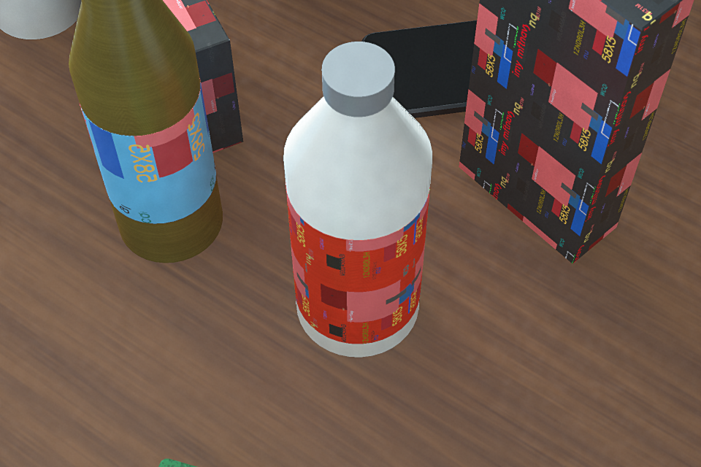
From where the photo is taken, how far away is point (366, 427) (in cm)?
59.2

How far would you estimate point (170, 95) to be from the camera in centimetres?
53.8

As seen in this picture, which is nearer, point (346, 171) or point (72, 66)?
point (346, 171)

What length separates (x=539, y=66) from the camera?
1.840 ft

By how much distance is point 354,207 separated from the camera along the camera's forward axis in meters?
0.500

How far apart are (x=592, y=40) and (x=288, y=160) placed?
147 mm

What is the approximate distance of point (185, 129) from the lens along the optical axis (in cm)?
56.4

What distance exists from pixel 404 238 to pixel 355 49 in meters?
0.098

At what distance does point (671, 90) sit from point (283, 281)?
0.274 meters

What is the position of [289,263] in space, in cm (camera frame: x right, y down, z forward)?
(-3.4, 1.7, 64.7)

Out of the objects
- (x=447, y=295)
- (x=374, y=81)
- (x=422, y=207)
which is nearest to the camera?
(x=374, y=81)

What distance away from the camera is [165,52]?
1.727 ft

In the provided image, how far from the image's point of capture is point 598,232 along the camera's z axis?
63.9cm

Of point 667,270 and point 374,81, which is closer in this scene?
point 374,81

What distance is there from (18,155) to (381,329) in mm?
255

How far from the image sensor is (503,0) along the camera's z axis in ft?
1.812

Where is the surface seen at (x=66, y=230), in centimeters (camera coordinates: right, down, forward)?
(-16.3, -0.2, 66.0)

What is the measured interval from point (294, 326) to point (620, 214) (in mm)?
193

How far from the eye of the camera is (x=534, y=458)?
0.582m

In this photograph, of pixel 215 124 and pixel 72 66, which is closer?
pixel 72 66

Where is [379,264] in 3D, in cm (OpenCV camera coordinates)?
(1.4, 1.5, 53.8)

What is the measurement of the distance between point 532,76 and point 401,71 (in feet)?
0.515

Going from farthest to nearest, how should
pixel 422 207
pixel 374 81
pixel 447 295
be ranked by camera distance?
1. pixel 447 295
2. pixel 422 207
3. pixel 374 81
